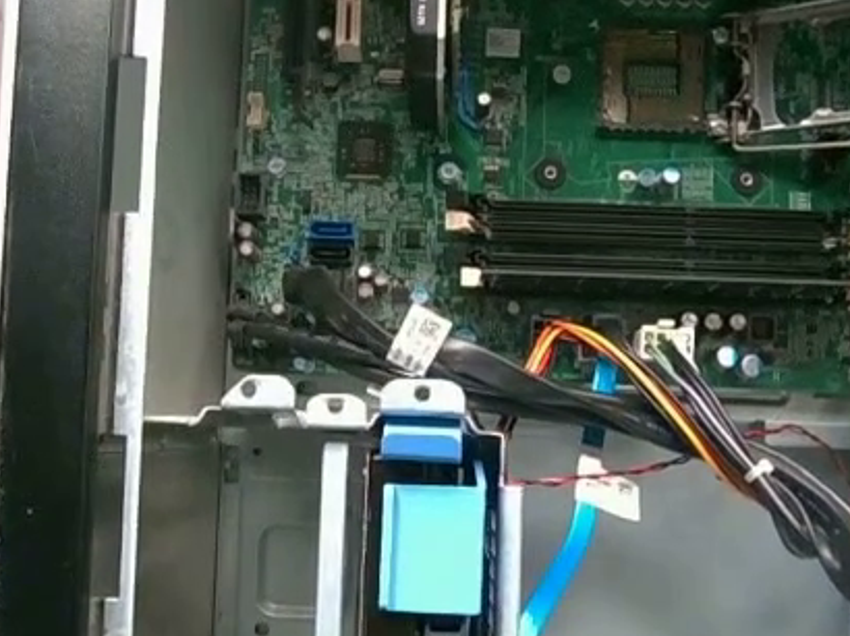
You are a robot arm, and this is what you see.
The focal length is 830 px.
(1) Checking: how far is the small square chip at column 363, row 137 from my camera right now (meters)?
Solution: That's 0.317 m.
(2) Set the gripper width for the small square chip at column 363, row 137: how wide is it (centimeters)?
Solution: That'd be about 2.2 cm.
